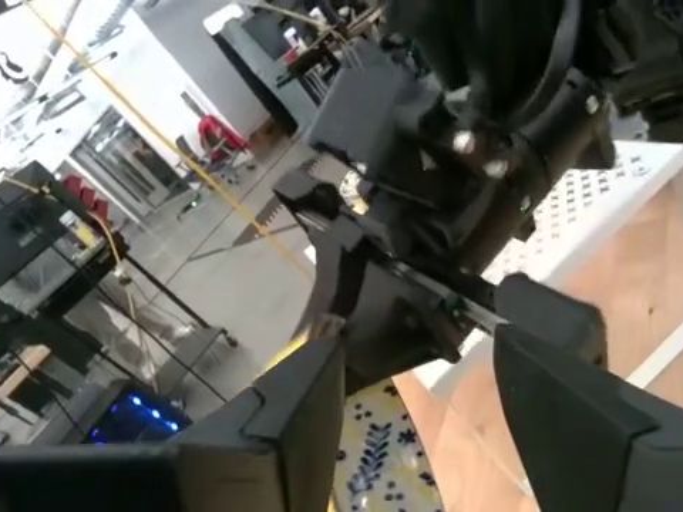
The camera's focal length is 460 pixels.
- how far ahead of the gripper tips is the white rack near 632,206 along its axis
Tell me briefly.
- Approximately 7.6 inches.
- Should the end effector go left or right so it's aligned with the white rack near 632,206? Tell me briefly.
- From what I can see, right.
